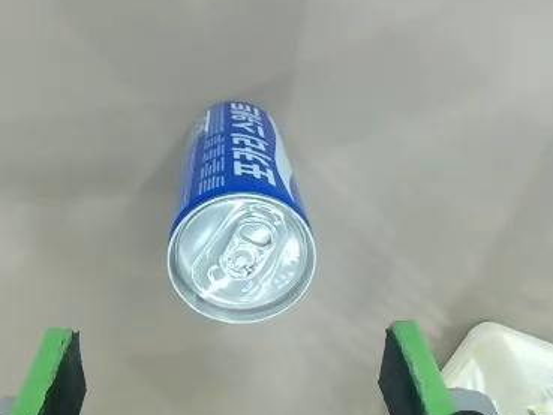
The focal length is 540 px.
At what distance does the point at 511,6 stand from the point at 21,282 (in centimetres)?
35.1

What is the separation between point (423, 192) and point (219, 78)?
5.54 inches

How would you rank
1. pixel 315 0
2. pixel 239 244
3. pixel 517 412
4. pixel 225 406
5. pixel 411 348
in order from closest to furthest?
pixel 411 348, pixel 239 244, pixel 315 0, pixel 517 412, pixel 225 406

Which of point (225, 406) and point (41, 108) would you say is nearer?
point (41, 108)

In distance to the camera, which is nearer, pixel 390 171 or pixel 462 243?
pixel 390 171

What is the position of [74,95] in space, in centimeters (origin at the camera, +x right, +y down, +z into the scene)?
(-11.1, -6.3, 28.3)

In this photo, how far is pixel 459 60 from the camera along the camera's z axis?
0.295 metres

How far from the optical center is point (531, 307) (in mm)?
375

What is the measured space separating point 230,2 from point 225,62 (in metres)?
0.033

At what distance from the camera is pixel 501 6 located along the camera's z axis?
11.16 inches

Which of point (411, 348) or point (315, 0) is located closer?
point (411, 348)

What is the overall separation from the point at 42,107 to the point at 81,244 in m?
0.090

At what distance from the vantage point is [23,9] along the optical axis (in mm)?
260

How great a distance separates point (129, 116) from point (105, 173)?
1.49 inches

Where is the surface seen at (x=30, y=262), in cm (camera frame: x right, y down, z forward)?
(-15.7, 3.7, 32.3)

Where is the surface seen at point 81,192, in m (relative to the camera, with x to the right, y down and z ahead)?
(-0.115, -0.009, 0.307)

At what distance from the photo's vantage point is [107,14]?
0.267 meters

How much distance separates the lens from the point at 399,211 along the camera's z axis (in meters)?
0.331

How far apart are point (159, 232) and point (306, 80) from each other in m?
0.125

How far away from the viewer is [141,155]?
30.1 cm

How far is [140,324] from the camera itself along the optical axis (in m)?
0.348

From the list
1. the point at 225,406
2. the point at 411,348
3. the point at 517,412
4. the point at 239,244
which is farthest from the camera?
the point at 225,406

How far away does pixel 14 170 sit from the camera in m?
0.297
